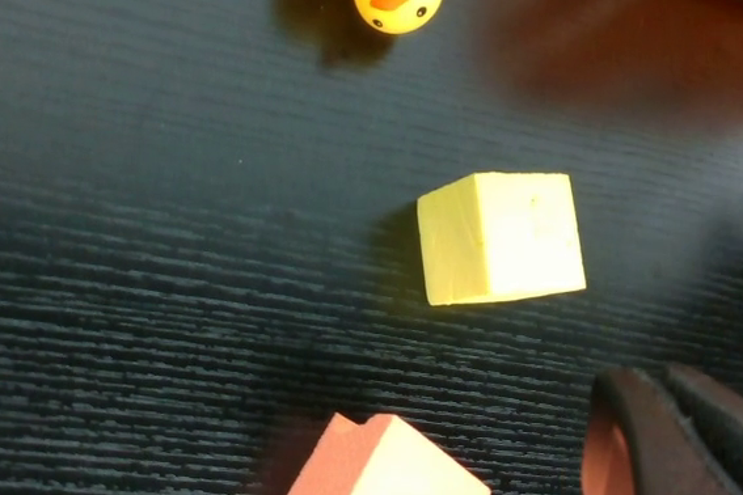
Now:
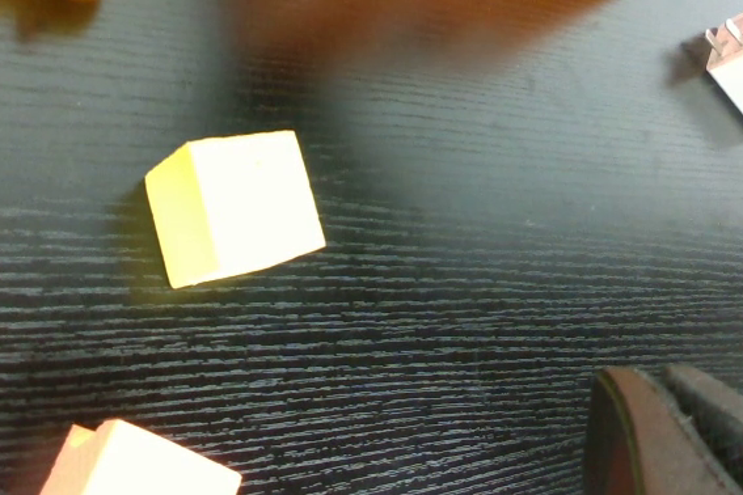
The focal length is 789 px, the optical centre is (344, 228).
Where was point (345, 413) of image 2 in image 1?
[569, 455]
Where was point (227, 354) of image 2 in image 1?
[469, 375]
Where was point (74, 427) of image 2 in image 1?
[336, 415]
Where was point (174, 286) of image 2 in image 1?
[431, 303]
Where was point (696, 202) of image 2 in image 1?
out of view
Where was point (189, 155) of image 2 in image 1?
[473, 184]
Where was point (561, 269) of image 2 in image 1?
out of view
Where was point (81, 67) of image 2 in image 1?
[377, 95]
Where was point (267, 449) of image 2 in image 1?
[495, 474]
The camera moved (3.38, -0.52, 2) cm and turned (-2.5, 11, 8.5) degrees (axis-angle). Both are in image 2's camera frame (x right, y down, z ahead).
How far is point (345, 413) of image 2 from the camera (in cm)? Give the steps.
Same point in image 1: (569, 455)
Lens distortion: small
Corrected for the turn = (569, 455) rotated by (2.5, -11, -8.5) degrees = (438, 387)
Disparity in x = 438 - 345 = 93 px
Pixels from centre = 438 - 344 = 94 px
Depth = (focal length * move right - pixels from centre * move ahead) / disparity = (789 * 3.38 - 94 * 2) / 93 = (2666.82 - 188) / 93 = 2478.82 / 93 = 26.7 cm
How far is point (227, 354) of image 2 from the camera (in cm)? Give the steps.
Same point in image 1: (469, 375)
Lens distortion: small
Corrected for the turn = (469, 375) rotated by (2.5, -11, -8.5) degrees = (334, 329)
Disparity in x = 334 - 227 = 107 px
Pixels from centre = 334 - 344 = -10 px
Depth = (focal length * move right - pixels from centre * move ahead) / disparity = (789 * 3.38 - (-10) * 2) / 107 = (2666.82 - (-20)) / 107 = 2686.82 / 107 = 25.1 cm
